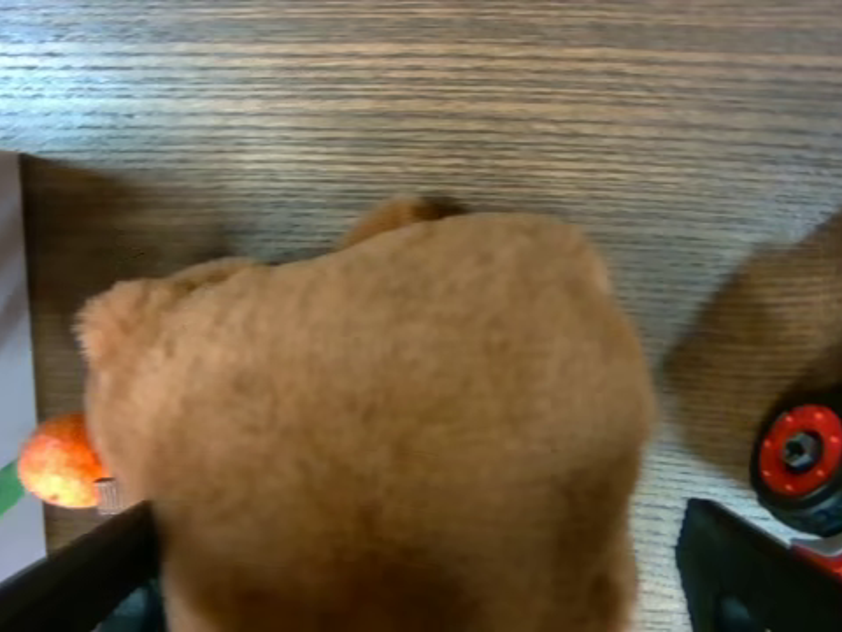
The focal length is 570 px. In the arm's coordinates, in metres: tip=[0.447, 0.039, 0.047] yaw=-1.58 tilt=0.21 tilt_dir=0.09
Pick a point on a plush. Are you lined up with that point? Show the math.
Plush: pixel (371, 406)
Spot straight below the gripper: (432, 523)
Error right in the image ≈ -0.009 m
Error up in the image ≈ 0.023 m
Image right, in the arm's axes = (cos(yaw), sin(yaw)) = (cos(-1.58), sin(-1.58)) = (-0.009, -1.000)
Image up, in the arm's axes = (-sin(yaw), cos(yaw)) = (1.000, -0.009)
Move = error right × image right + error up × image up = -0.009 × (-0.009, -1.000) + 0.023 × (1.000, -0.009) = (0.023, 0.009) m
New position = tip + move = (0.447, 0.039) + (0.023, 0.009) = (0.470, 0.048) m
Length of the move = √(0.023² + 0.009²) = 0.025 m
Lined up (within 0.02 m)? 0.025 ≥ 0.02, so no
